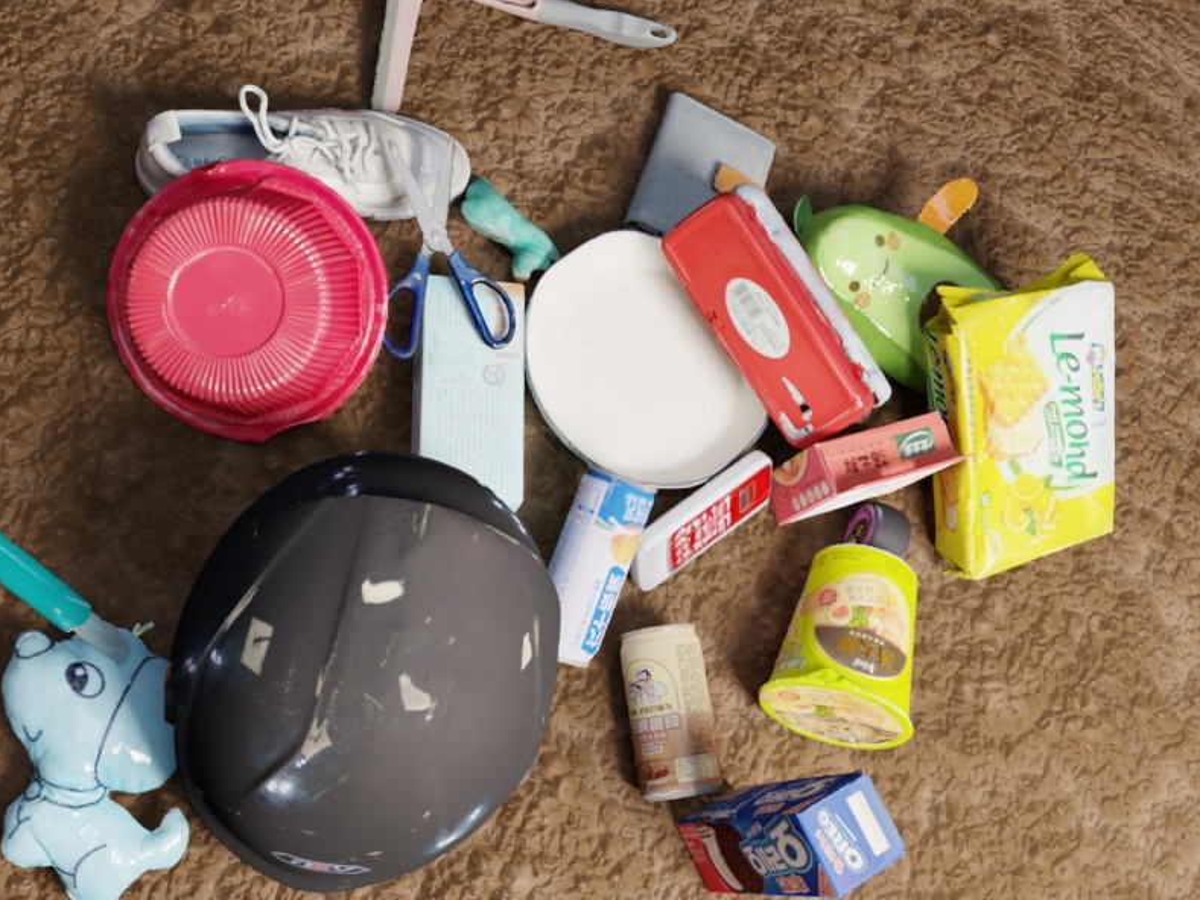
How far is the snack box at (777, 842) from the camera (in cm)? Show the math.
Endpoints: (690, 854), (895, 828)
Physical size ≈ 13.4 cm
Size in the image = sqrt((895 - 690)^2 + (854 - 828)^2) = 207 px
Focal length ≈ 1400 px
Distance from the camera = focal length * physical size / size in the image = 1400 * 13.4 / 207 = 90.6 cm
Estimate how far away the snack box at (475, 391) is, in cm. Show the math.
Endpoints: (430, 275), (515, 509)
Physical size ≈ 18.1 cm
Size in the image = sqrt((515 - 430)^2 + (509 - 275)^2) = 249 px
Distance from the camera = focal length * physical size / size in the image = 1400 * 18.1 / 249 = 101.8 cm
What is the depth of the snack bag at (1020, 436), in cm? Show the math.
Endpoints: (1022, 287), (1034, 560)
Physical size ≈ 21.7 cm
Size in the image = sqrt((1034 - 1022)^2 + (560 - 287)^2) = 273 px
Distance from the camera = focal length * physical size / size in the image = 1400 * 21.7 / 273 = 111.3 cm
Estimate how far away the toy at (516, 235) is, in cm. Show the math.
Endpoints: (468, 184), (544, 270)
Physical size ≈ 8.8 cm
Size in the image = sqrt((544 - 468)^2 + (270 - 184)^2) = 115 px
Distance from the camera = focal length * physical size / size in the image = 1400 * 8.8 / 115 = 107.1 cm
